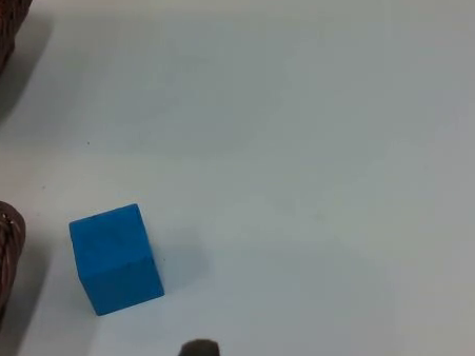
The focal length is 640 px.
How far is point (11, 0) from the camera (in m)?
0.602
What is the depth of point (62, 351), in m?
0.430
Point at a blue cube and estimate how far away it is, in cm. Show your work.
Location: (119, 279)
Edges: (100, 214), (127, 305)
Span in the image = sqrt((127 - 100)^2 + (305 - 214)^2) = 95 px
Real span: about 6.5 cm
Depth = focal length * real span / span in the image = 640 * 6.5 / 95 = 43.8 cm
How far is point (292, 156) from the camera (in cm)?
53.1
